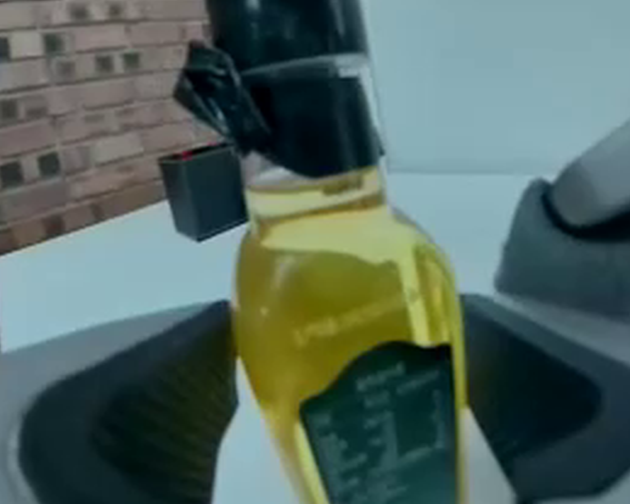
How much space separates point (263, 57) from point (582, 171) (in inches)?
4.65

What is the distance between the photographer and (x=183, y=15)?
70.9 cm

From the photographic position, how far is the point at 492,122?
0.50 m

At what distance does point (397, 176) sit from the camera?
620 millimetres

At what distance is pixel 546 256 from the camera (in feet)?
0.40

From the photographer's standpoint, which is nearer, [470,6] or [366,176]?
[366,176]

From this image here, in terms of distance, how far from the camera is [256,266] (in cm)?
7.6

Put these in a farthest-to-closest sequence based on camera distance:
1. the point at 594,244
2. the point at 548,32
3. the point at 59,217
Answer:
the point at 59,217 > the point at 548,32 > the point at 594,244

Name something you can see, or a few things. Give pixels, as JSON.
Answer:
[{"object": "clear bottle", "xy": [344, 332]}]

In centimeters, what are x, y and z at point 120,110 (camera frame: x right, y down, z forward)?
(-42.1, -27.4, 69.0)

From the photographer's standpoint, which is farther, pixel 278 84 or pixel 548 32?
pixel 548 32

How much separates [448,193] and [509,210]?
109mm

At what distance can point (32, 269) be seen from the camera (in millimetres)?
491

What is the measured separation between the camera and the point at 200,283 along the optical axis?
1.305 feet

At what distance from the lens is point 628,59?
33.3cm

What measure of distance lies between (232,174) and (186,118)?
39.4 centimetres

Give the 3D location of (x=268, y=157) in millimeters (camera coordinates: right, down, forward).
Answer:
(-9, -17, 67)

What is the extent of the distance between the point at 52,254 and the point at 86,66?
383 mm
